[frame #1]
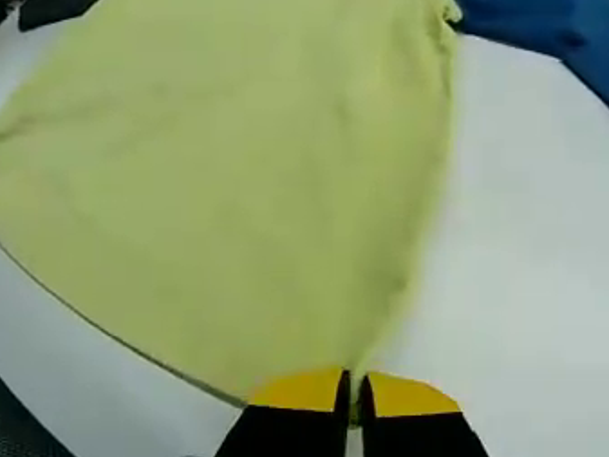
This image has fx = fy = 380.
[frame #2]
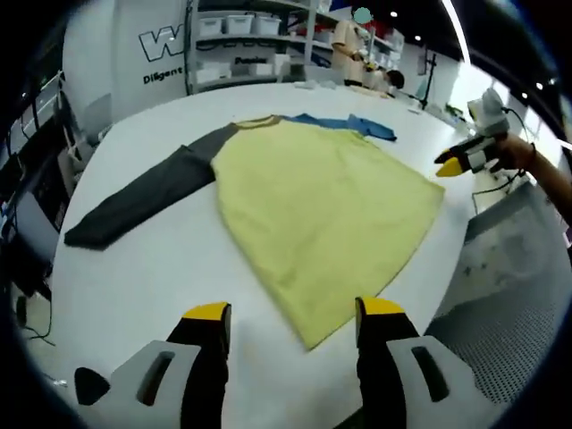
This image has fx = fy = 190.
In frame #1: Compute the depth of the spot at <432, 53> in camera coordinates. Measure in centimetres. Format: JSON {"value_cm": 20.1}
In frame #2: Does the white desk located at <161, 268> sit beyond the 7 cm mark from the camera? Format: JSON {"value": true}
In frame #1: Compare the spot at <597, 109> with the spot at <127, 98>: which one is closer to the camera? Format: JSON {"value": "spot at <597, 109>"}
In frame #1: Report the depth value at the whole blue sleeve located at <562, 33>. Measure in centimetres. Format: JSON {"value_cm": 19.0}
